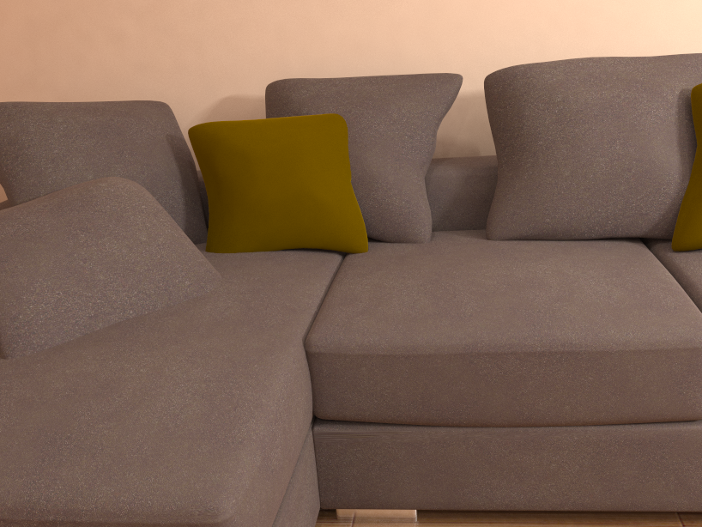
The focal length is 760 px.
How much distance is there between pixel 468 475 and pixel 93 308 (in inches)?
41.4

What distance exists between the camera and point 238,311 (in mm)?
2048

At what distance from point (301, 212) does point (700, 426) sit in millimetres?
1346

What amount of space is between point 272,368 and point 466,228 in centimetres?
124

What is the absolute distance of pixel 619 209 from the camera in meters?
2.38

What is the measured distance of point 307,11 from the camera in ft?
9.97

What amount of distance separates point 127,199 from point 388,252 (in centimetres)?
83

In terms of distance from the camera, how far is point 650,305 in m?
1.89

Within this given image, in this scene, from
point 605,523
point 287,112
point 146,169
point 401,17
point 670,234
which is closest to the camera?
point 605,523

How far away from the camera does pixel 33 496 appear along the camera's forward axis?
136 cm

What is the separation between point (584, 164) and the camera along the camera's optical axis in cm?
238

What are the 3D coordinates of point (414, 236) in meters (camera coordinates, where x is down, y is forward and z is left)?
(-0.09, 2.58, -0.21)

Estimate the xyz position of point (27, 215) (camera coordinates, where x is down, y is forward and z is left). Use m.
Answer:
(-0.13, 2.09, 0.88)

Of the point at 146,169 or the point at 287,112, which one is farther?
the point at 287,112

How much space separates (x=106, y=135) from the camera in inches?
102

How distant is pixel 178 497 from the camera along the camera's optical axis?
4.36 feet

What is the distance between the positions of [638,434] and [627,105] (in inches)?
42.4

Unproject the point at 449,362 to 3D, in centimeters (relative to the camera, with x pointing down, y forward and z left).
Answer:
(24, 185, -24)

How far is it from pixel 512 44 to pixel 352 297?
4.68 ft

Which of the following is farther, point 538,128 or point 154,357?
point 538,128

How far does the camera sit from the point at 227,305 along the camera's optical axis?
2083 mm

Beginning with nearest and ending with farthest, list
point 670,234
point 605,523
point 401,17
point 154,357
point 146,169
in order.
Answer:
point 154,357
point 605,523
point 670,234
point 146,169
point 401,17
